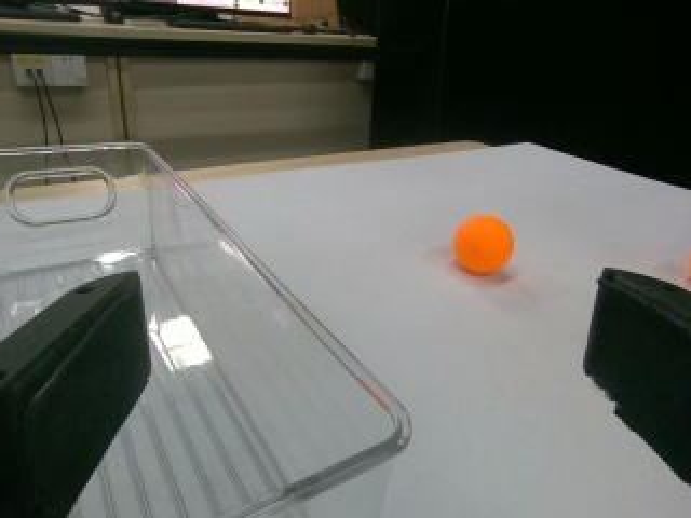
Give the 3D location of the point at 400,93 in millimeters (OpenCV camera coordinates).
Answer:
(171, -518, 1480)

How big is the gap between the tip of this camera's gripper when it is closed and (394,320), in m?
0.16

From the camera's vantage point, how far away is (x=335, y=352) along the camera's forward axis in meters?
0.14

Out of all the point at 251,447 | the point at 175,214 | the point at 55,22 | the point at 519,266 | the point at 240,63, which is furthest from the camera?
the point at 240,63

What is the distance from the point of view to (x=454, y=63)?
1.40 m

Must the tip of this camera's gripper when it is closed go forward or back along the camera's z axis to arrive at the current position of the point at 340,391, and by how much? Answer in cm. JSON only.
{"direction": "forward", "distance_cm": 2.2}

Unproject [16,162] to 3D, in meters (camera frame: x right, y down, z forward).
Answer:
(-0.182, -0.053, 0.248)

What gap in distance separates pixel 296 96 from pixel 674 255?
1.51 m

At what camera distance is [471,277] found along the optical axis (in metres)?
0.33

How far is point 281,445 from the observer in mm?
184

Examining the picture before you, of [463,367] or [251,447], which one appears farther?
[463,367]

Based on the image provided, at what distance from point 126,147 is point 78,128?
128.7cm

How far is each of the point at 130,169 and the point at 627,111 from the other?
39.56 inches

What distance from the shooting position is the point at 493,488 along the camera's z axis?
0.18 metres

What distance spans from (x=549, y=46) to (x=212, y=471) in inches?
47.92

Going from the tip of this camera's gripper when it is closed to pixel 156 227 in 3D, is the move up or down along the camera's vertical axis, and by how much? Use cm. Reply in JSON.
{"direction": "up", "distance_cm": 2.7}

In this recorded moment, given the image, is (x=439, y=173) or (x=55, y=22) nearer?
(x=439, y=173)

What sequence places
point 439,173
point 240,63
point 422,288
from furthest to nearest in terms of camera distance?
point 240,63 > point 439,173 > point 422,288

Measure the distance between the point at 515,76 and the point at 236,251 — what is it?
122.0 cm

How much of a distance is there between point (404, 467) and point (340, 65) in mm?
1780

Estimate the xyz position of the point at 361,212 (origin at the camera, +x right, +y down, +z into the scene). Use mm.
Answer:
(14, -40, 408)

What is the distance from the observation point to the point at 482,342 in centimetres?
26.2

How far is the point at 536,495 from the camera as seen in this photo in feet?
0.59

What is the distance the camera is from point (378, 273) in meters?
0.32

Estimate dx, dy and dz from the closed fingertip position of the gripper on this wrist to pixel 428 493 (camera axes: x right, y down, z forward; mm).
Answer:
(27, 80, 62)

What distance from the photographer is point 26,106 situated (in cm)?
123.5
